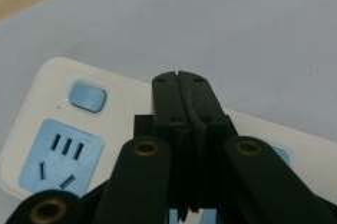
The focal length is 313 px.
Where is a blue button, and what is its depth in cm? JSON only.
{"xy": [88, 97], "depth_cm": 14.8}
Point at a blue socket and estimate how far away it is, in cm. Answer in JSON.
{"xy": [60, 157], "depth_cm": 14.3}
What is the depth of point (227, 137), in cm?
8.0
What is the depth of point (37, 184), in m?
0.14
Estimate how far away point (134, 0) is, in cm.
19.8
